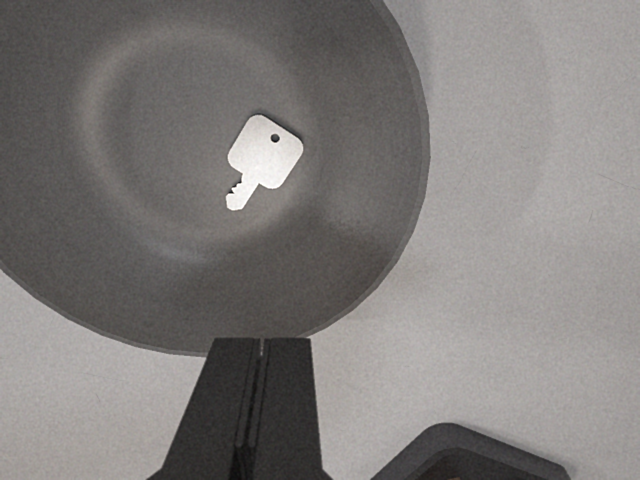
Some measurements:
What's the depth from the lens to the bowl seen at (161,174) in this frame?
18.0 cm.
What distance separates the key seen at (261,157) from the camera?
17.4 cm.
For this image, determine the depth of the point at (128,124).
16.9 cm.
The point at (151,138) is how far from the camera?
17.2 cm.
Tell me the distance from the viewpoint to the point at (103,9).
14.2 cm.
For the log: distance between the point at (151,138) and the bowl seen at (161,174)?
1.6 cm.
